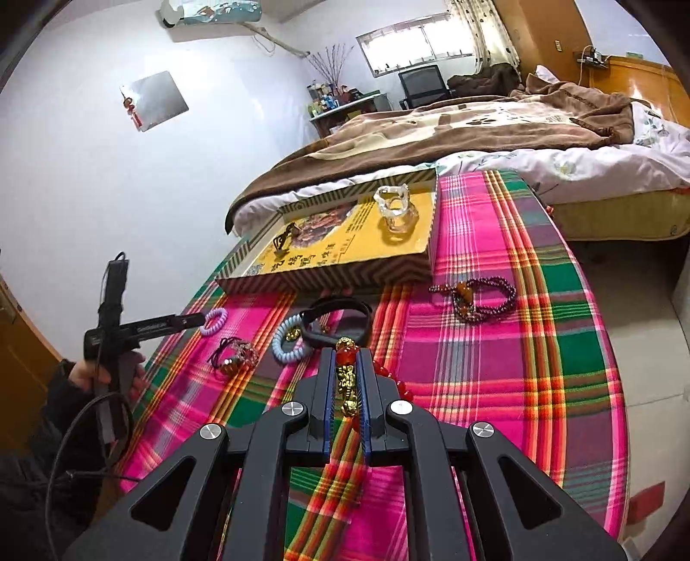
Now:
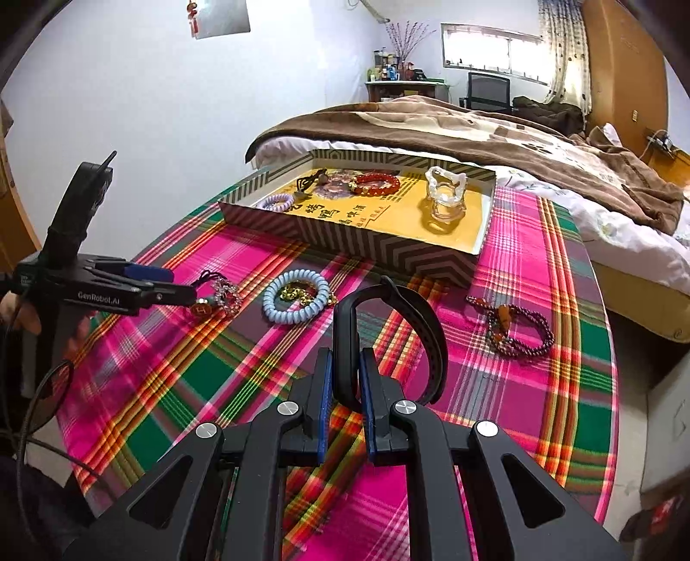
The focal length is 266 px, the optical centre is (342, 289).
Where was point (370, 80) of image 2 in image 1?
[313, 116]
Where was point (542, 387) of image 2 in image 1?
[516, 335]
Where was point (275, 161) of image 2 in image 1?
[253, 225]
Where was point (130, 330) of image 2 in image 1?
[175, 403]
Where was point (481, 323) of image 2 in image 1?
[448, 303]
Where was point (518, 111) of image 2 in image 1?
[456, 92]
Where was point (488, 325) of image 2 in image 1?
[453, 303]
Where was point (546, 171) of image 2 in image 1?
[494, 141]
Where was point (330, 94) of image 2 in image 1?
[281, 143]
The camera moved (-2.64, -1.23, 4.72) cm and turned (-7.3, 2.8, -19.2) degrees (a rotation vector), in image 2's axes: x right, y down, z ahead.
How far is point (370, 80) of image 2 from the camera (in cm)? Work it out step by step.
In image 1: (313, 116)
Lens distortion: too large to triangulate
Depth by eye ≈ 206.8 cm
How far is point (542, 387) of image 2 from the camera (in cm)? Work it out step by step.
In image 1: (516, 335)
Lens distortion: too large to triangulate
Depth by eye ≈ 13.1 cm
